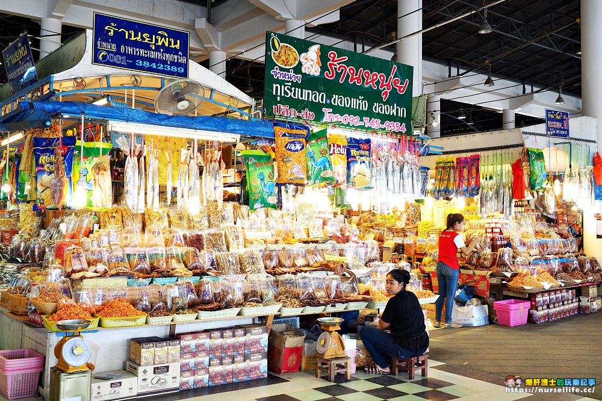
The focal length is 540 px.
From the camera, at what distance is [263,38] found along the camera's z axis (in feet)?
47.2

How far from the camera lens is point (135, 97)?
696cm

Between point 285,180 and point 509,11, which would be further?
point 509,11

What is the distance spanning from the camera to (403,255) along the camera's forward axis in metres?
11.4

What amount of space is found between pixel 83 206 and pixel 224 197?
3.48 meters

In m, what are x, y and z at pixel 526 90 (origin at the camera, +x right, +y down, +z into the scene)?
(9.72, -4.76, 23.27)

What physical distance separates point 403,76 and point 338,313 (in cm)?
332

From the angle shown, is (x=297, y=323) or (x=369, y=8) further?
(x=369, y=8)

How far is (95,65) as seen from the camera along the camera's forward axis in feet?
18.3

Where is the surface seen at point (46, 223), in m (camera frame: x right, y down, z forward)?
(-4.30, 0.39, 9.09)

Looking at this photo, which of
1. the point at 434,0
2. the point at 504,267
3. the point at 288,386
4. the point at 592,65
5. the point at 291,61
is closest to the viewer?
the point at 288,386

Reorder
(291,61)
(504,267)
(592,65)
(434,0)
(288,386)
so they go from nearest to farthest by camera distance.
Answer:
(288,386) < (291,61) < (504,267) < (592,65) < (434,0)

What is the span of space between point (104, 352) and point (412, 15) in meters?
9.72

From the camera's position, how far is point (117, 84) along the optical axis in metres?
6.19

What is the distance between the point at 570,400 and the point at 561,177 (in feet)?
19.4

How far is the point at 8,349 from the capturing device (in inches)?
225

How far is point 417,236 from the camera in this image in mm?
11602

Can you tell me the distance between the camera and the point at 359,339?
6.20m

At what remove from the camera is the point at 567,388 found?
5.23m

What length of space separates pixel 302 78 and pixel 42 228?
539 cm

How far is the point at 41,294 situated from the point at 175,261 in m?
1.39

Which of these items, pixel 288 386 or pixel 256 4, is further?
pixel 256 4

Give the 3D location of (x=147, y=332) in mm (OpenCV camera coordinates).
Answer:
(-1474, 1266, 5191)
